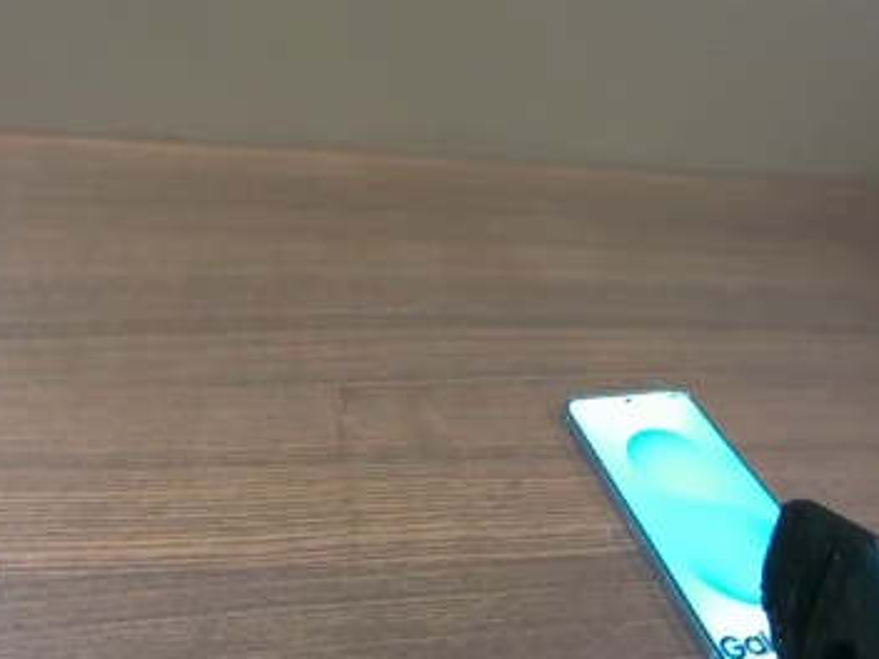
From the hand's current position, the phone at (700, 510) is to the right.
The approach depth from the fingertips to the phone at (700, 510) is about 184 millimeters.
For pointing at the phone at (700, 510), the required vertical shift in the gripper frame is down.
